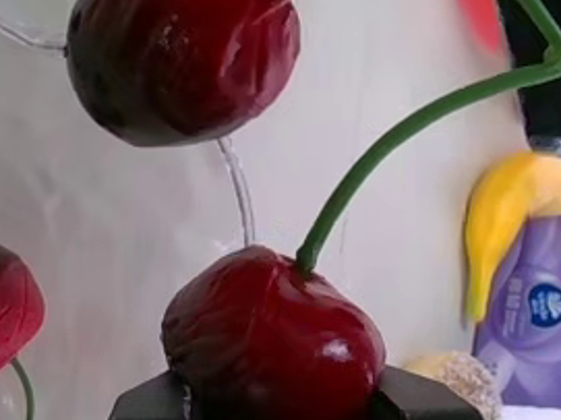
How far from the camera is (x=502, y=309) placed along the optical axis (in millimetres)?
496

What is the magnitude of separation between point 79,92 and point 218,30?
0.02 m

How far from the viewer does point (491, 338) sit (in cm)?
49.2

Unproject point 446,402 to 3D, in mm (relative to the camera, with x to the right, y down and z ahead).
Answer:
(17, 19, 83)

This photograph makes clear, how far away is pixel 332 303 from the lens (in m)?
0.09

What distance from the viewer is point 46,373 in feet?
0.70

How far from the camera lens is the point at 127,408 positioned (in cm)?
8.4

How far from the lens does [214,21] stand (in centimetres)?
9.6

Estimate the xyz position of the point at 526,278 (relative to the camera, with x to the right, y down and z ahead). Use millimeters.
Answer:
(144, 41, 499)

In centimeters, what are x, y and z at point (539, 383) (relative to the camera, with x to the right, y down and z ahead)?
(14.8, 10.0, 47.6)

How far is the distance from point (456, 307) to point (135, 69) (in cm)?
41.0

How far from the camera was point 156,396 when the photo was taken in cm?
8.6

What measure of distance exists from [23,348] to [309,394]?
5.71 inches

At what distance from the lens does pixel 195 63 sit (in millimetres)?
96

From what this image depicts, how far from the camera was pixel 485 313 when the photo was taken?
1.638ft
